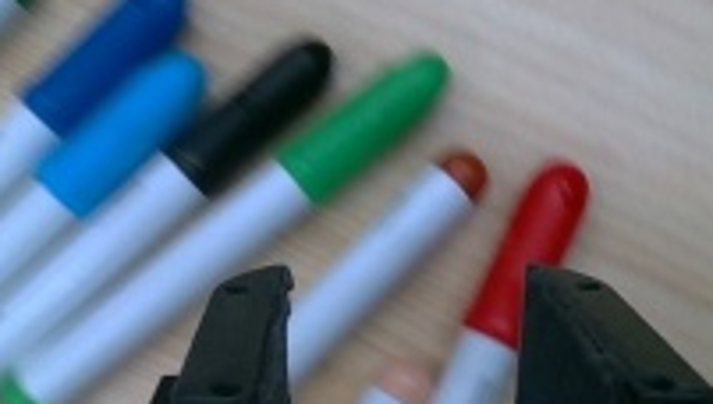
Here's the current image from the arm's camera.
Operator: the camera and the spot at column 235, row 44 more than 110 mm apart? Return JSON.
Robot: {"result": true}
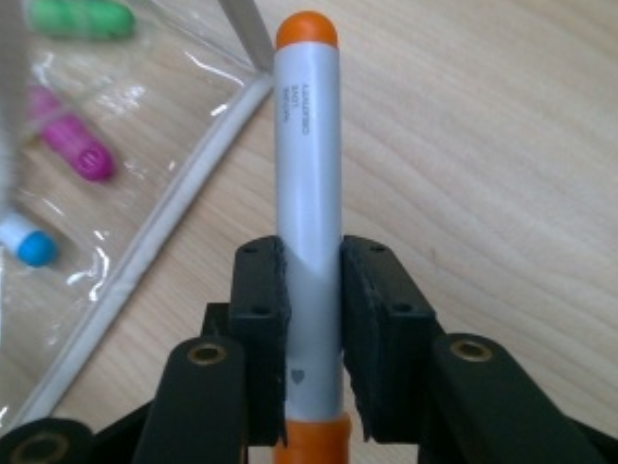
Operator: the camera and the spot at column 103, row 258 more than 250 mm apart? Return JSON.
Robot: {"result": false}
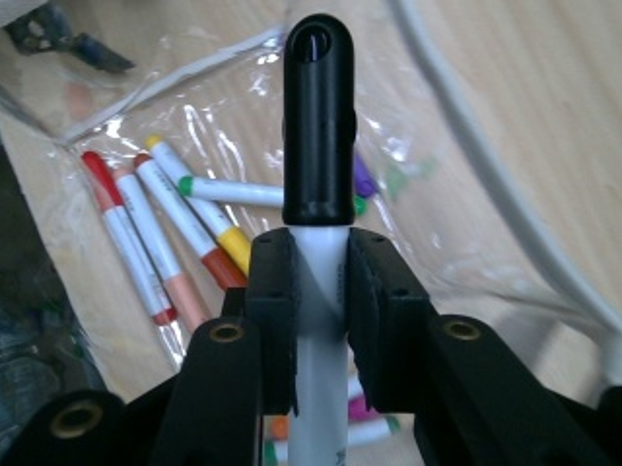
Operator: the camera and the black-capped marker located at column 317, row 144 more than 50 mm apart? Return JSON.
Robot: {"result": true}
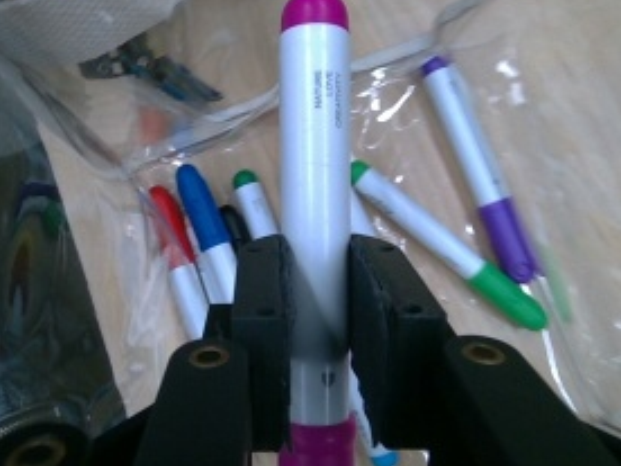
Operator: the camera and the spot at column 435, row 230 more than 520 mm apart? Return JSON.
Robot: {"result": false}
